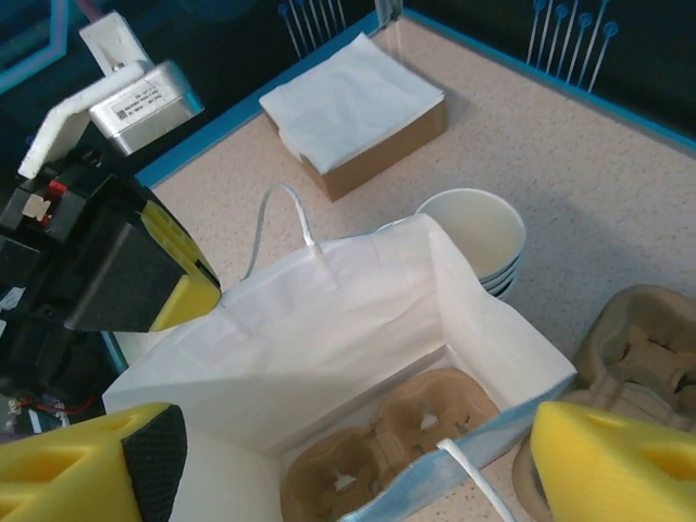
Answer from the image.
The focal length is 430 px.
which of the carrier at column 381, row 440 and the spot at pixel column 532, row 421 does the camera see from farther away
The carrier at column 381, row 440
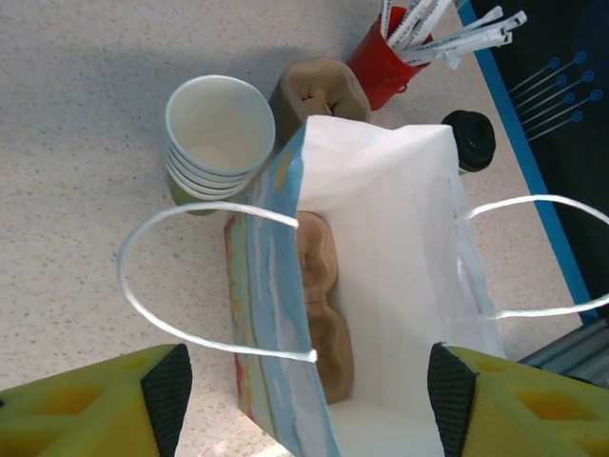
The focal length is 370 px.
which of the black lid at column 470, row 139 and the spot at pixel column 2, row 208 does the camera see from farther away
The black lid at column 470, row 139
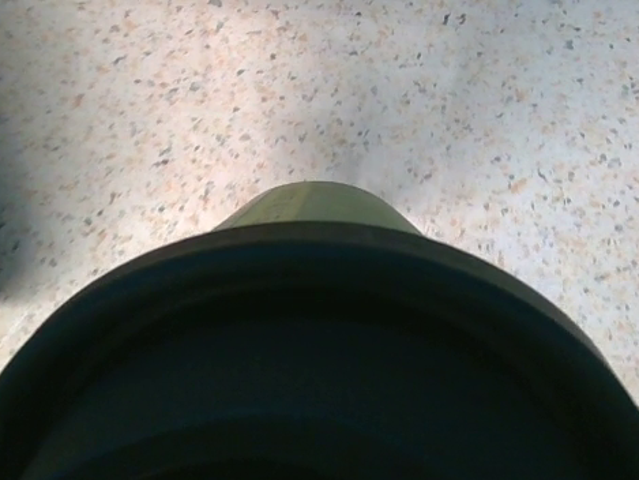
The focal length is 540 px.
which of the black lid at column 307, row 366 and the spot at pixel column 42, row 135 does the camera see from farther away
The spot at pixel column 42, row 135
